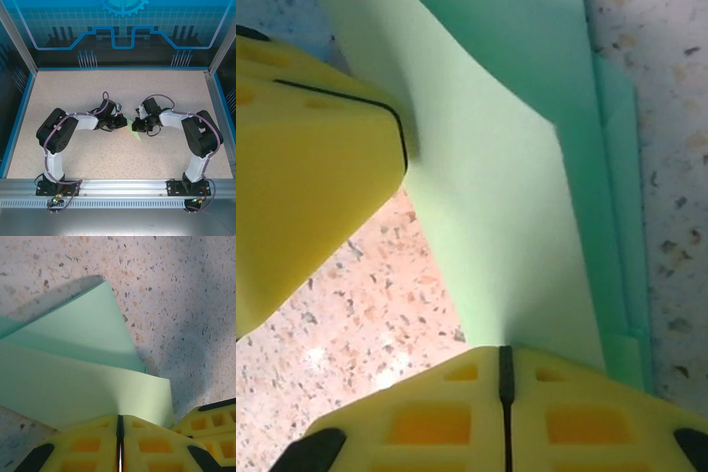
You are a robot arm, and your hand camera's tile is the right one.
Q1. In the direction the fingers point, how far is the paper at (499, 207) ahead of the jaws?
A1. about 0.4 inches

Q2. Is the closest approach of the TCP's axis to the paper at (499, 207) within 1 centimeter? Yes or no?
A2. no

